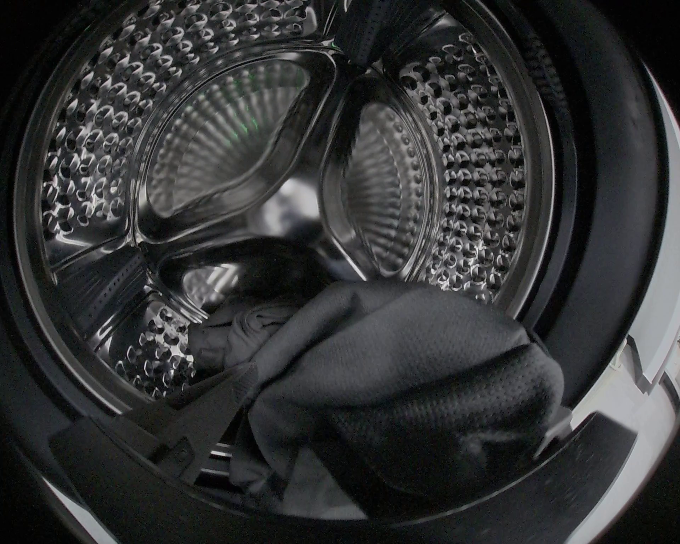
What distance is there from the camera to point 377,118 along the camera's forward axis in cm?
23.3

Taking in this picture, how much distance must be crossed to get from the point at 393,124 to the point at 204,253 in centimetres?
34.8

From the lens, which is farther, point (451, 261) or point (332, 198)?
point (451, 261)

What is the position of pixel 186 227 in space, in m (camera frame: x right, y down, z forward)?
(-0.199, -0.057, 0.194)

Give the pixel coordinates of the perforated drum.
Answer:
(234, 142)

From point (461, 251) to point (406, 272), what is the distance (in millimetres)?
110

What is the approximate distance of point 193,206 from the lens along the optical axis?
19.0cm

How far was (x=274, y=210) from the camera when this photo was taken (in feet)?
0.67

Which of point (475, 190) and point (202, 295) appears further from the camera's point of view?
point (202, 295)

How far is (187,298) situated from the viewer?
243 mm

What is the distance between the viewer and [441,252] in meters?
0.28

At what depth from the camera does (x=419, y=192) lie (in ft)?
0.99

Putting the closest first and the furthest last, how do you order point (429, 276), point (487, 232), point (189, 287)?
point (487, 232) → point (189, 287) → point (429, 276)

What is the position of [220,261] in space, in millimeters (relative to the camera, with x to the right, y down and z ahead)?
(-162, -13, 225)

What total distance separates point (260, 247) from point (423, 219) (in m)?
0.28

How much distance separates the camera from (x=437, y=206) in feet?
0.93

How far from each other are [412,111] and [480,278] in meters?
0.27

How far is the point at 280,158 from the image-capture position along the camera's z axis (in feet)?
0.62
